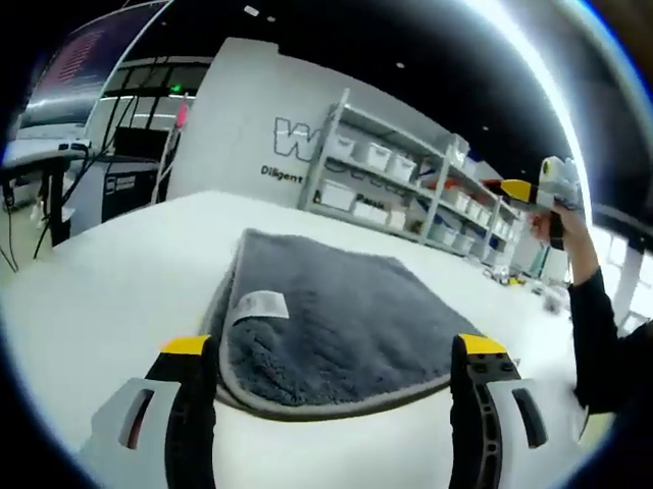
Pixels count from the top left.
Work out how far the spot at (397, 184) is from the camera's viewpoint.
2.81 metres
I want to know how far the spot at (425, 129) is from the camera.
2.78 metres
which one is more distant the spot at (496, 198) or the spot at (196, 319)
the spot at (496, 198)
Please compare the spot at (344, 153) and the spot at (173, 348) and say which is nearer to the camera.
the spot at (173, 348)
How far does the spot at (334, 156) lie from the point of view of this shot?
2.05 metres
